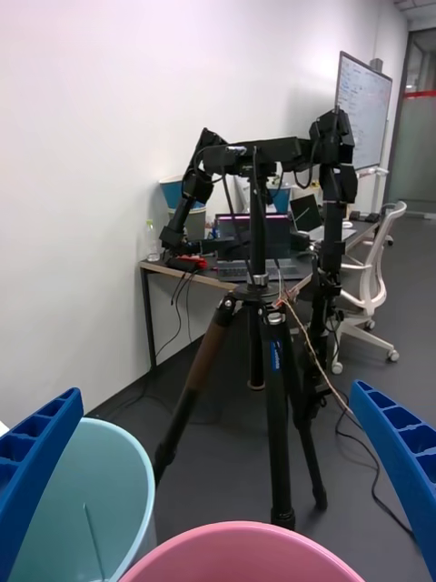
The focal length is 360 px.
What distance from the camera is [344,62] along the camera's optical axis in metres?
2.645

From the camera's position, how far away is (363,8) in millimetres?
3476

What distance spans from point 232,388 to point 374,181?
11.476ft

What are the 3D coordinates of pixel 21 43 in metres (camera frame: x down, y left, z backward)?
(-0.853, 0.657, -1.200)

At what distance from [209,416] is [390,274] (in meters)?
2.610

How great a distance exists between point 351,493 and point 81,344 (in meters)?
1.302

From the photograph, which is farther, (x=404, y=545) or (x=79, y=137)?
(x=79, y=137)

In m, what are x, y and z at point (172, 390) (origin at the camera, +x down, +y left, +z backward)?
(0.524, 0.228, -1.932)

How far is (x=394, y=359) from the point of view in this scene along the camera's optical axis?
7.060 ft

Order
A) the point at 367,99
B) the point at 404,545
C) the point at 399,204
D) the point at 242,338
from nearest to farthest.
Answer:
the point at 404,545 < the point at 399,204 < the point at 242,338 < the point at 367,99

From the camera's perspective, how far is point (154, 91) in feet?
5.525

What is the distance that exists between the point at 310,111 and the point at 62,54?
91.00 inches

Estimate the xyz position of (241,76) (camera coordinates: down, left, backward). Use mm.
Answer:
(-1335, -166, -2176)

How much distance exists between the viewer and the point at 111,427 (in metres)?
0.295

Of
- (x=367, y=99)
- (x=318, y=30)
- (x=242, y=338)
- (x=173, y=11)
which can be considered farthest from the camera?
(x=367, y=99)

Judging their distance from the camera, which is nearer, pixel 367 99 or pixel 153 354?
pixel 153 354

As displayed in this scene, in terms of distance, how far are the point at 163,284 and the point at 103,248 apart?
44.6 centimetres

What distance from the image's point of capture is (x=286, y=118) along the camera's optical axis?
273.1 centimetres

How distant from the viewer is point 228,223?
5.568 ft

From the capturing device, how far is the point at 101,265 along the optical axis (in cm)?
166.5

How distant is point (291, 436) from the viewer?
5.260 feet

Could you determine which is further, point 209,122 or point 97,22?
point 209,122

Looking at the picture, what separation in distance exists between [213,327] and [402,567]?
40.26 inches
